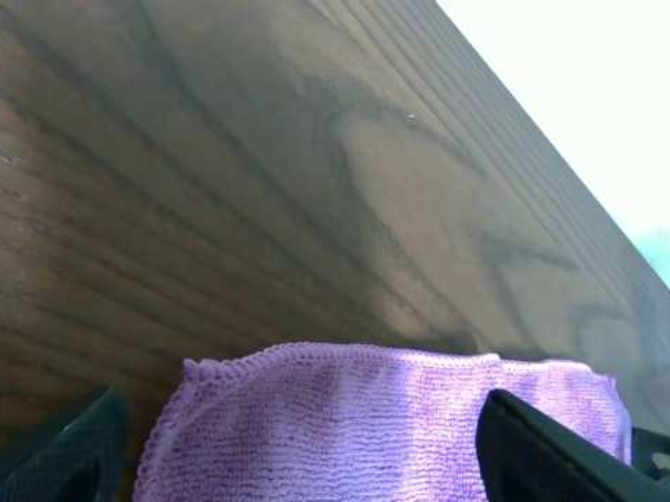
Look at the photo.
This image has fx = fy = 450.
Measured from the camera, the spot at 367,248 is 16.1 cm away.
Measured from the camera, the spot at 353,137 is 16.6 cm away.
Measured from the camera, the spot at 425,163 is 19.4 cm away.
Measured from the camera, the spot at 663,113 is 27.3 cm away.
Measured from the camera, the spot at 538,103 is 27.8 cm away.
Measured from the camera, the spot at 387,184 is 17.5 cm away.
